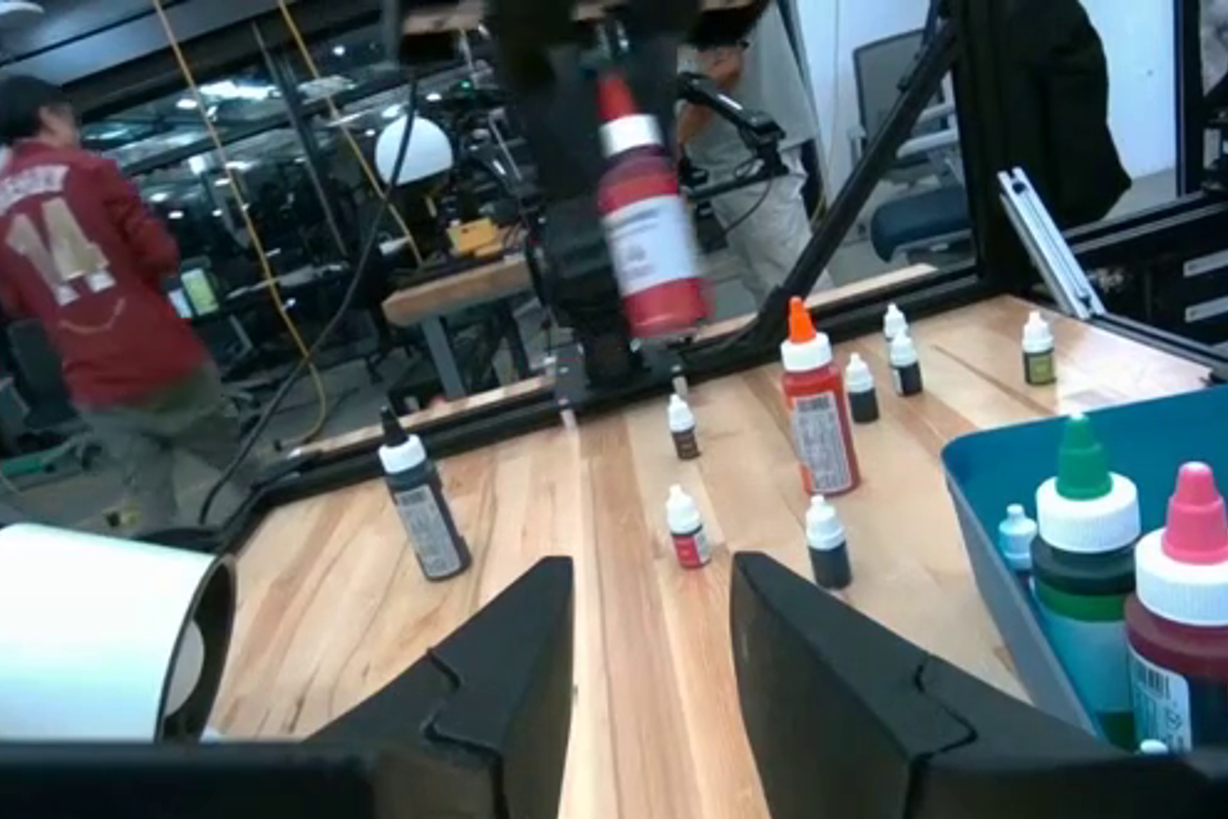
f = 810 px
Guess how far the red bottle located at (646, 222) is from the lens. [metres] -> 0.349
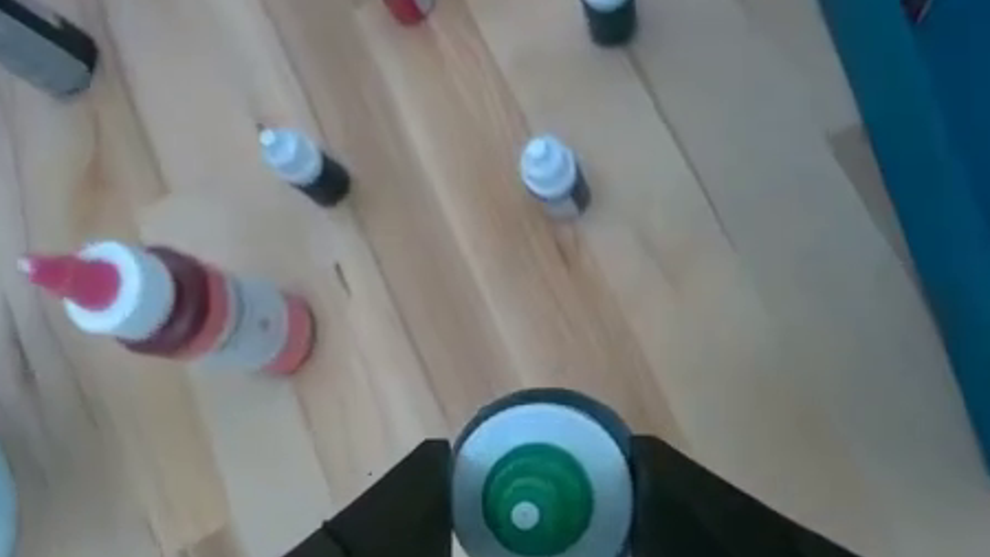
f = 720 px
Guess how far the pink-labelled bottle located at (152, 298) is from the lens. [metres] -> 0.206
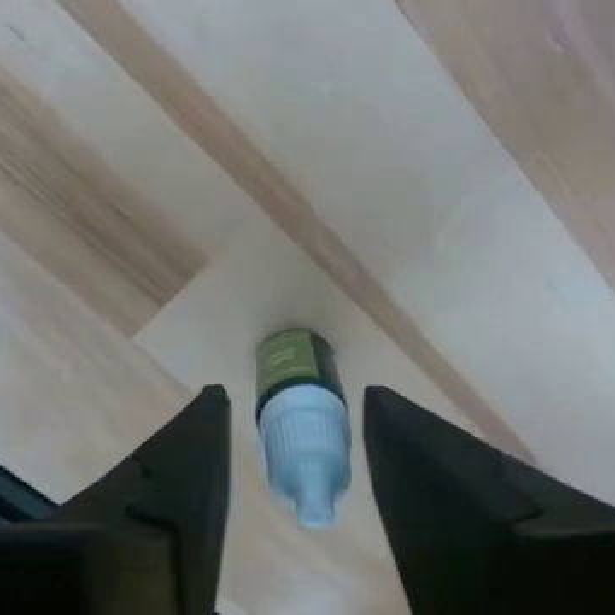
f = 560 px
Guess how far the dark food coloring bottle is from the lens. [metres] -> 0.104
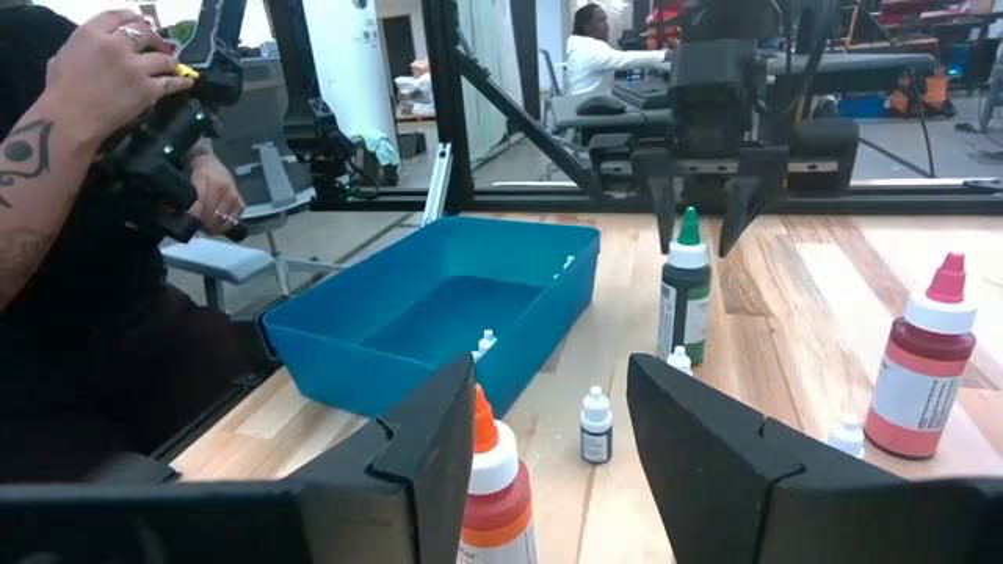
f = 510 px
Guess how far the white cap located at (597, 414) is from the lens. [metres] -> 0.298
